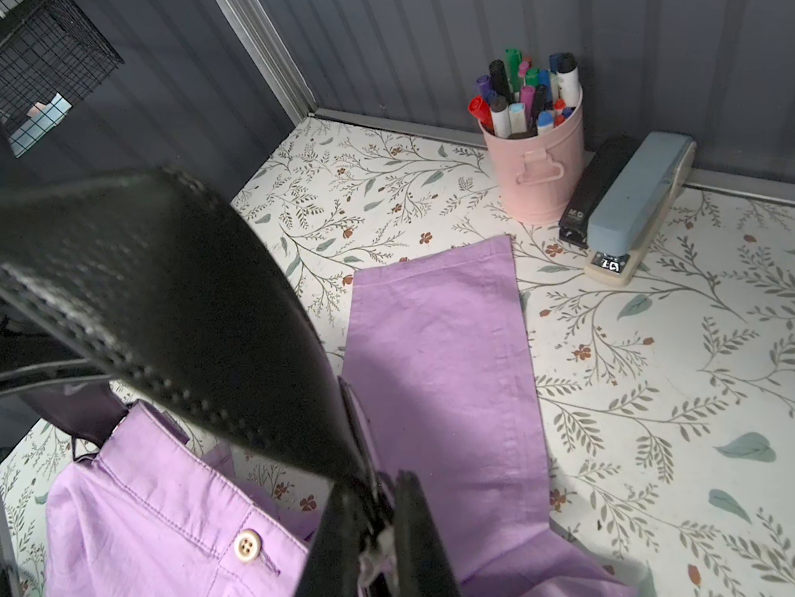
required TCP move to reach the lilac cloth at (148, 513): 16 centimetres left, then 18 centimetres down, then 12 centimetres forward
